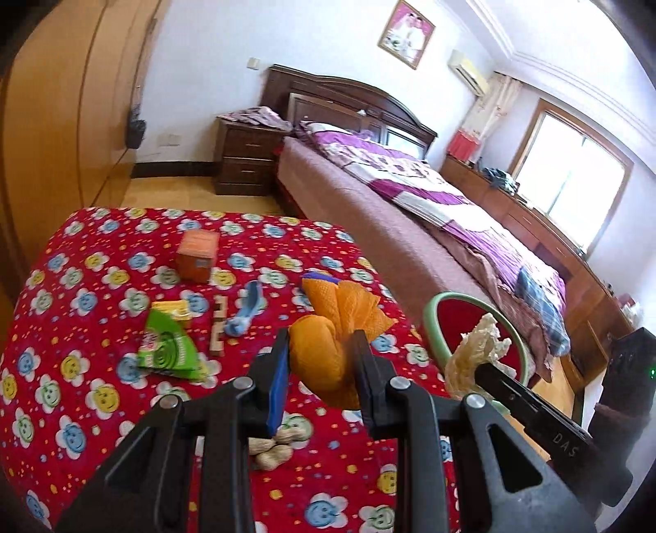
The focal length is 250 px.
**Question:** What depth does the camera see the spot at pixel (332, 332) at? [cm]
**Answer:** 11.2

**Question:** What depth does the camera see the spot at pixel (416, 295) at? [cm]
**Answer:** 83.0

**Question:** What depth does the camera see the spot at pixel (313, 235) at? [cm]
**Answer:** 46.2

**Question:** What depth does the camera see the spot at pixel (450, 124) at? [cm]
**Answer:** 257.4

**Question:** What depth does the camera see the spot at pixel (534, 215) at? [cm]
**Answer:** 211.2

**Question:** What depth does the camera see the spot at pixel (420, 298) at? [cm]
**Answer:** 81.8

